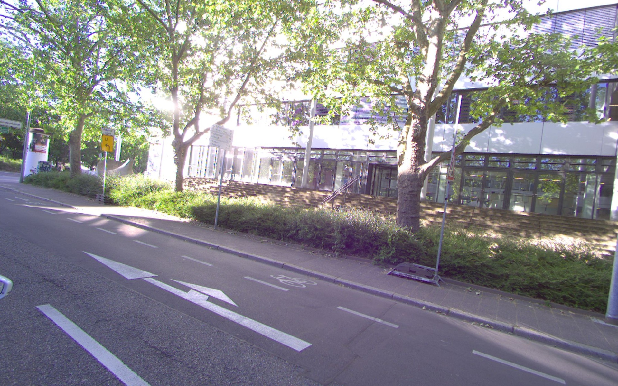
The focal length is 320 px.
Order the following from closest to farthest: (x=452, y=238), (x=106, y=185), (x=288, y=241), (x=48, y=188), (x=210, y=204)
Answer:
(x=452, y=238) → (x=288, y=241) → (x=210, y=204) → (x=106, y=185) → (x=48, y=188)

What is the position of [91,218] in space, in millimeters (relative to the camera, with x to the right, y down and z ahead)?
(-7638, 566, 11065)

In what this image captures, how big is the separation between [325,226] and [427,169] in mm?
3242

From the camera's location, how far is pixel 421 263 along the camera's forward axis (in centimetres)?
783

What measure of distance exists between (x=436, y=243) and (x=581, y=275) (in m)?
2.95

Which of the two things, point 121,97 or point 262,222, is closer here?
point 262,222

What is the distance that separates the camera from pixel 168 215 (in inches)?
516

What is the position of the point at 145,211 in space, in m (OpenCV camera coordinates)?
(-7.18, 0.41, 13.87)

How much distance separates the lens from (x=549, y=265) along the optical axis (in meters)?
7.24

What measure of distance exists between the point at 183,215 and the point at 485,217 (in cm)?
1278

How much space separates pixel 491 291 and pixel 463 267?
2.37 ft

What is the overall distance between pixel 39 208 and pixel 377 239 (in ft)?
40.2

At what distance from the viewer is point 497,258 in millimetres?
7945

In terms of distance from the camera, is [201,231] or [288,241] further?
[201,231]

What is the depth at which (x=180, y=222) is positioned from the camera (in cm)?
1219

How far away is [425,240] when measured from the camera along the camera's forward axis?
8415mm

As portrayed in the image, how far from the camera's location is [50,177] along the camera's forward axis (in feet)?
66.3

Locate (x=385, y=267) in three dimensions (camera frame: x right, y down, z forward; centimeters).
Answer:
(193, 163, 811)

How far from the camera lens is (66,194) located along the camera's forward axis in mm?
18044

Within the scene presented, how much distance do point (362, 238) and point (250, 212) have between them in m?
4.89

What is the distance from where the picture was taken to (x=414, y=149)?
8626 millimetres

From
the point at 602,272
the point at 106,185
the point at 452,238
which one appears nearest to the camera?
the point at 602,272

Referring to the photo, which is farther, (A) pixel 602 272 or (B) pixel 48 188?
(B) pixel 48 188
